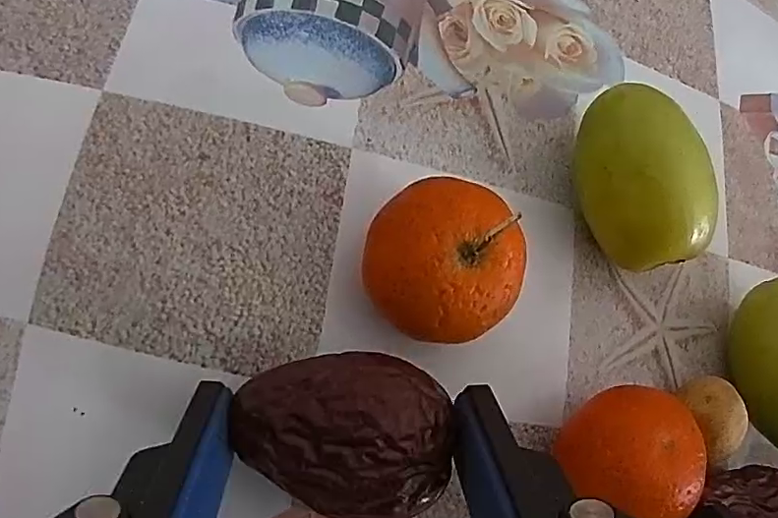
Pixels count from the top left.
Let's figure out how wide the orange located at <444, 249> is.
3.5 centimetres

In the actual world, the dark brown fruit located at <351, 435> is how far from the orange located at <444, 249>?
4.1 centimetres

Could you estimate how far the orange located at <444, 249> is from the camera?
12.0 centimetres

How far off is the dark brown fruit located at <351, 435> from whoever took this picture?
10.4 centimetres

